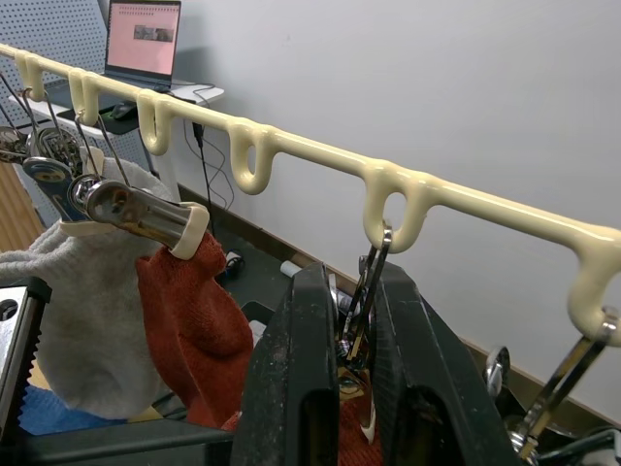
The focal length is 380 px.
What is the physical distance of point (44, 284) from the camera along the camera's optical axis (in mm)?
120

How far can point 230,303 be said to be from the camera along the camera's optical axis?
0.17 metres

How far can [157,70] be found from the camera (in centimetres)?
102.3

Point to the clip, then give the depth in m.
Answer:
[373,278], 0.084 m

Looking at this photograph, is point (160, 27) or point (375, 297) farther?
point (160, 27)

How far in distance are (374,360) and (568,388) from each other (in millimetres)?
46

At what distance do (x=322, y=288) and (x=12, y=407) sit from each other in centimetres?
9.3

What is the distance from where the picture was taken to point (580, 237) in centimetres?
7.1

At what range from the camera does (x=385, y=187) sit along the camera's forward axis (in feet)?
0.28

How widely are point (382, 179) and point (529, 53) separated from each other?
68.4 cm

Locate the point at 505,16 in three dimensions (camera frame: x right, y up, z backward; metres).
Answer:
(0.311, 0.353, -0.607)

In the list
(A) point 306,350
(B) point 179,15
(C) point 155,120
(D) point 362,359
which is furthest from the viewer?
(B) point 179,15

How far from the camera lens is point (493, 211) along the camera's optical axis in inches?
3.16

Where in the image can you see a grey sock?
[82,311]

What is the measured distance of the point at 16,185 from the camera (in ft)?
1.21

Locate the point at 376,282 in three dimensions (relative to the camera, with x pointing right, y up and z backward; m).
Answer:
(0.014, -0.011, -0.084)

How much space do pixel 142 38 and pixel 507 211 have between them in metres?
1.22

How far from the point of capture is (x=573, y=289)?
2.88 inches

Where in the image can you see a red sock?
(190, 330)
